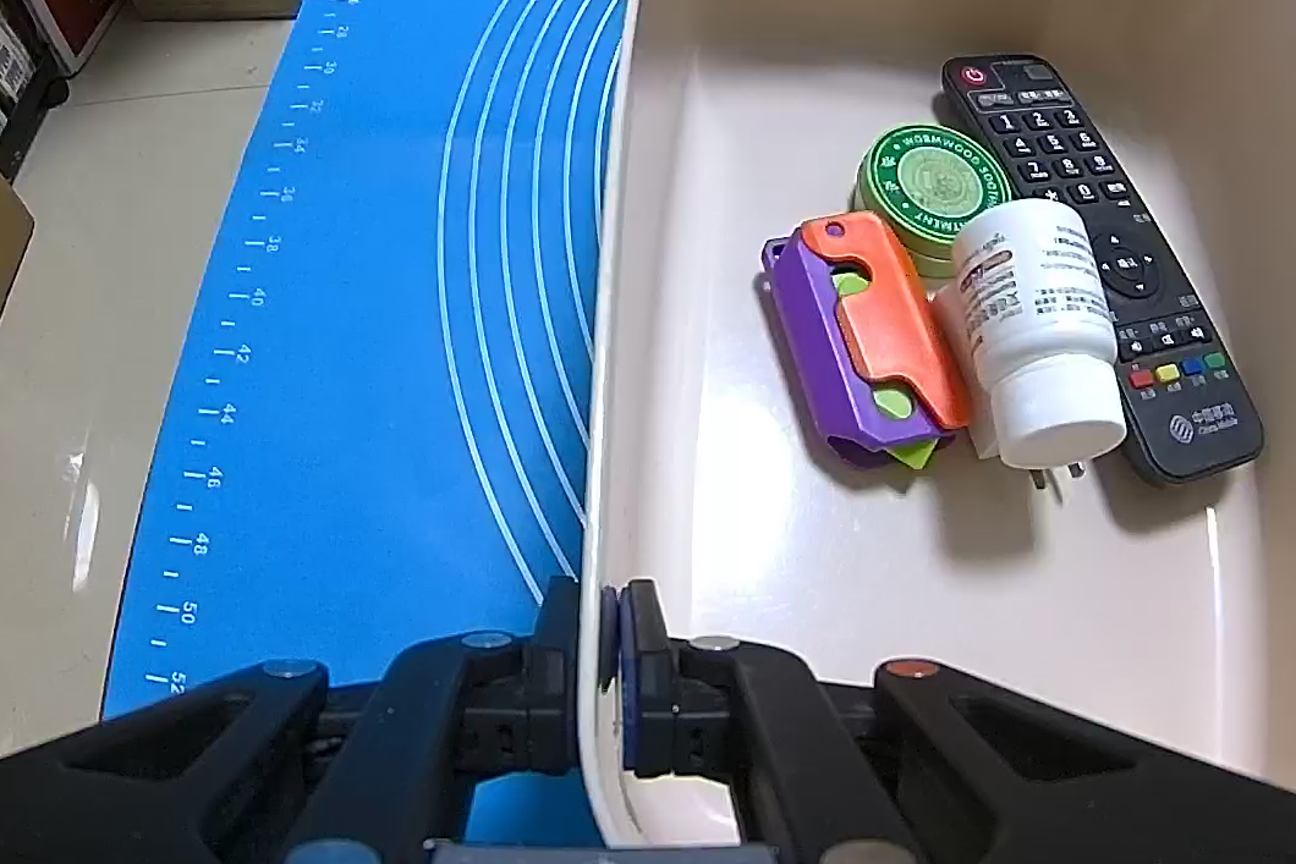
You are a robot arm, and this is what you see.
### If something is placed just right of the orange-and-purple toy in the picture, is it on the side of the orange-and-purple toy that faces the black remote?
Yes.

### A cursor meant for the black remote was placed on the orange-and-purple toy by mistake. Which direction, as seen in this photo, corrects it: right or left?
Right.

